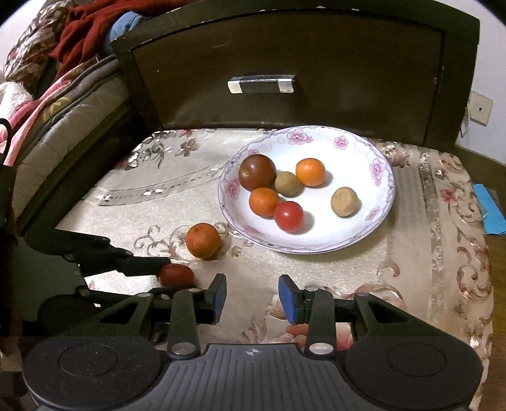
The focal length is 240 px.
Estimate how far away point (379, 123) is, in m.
0.26
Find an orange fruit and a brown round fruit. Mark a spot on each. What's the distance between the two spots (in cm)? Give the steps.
Orange fruit: pixel (202, 237), depth ≈ 22.0 cm
Brown round fruit: pixel (257, 170), depth ≈ 23.6 cm
Difference across the image ≈ 8.5 cm
Depth difference = 23.6 - 22.0 = 1.6 cm
Straight-line distance = sqrt(difference across the image^2 + depth difference^2) = sqrt(8.5^2 + 1.6^2) = 8.6 cm
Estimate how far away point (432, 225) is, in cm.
19.3
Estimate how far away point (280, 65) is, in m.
0.25
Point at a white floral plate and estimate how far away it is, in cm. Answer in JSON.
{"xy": [354, 163], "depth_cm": 25.0}
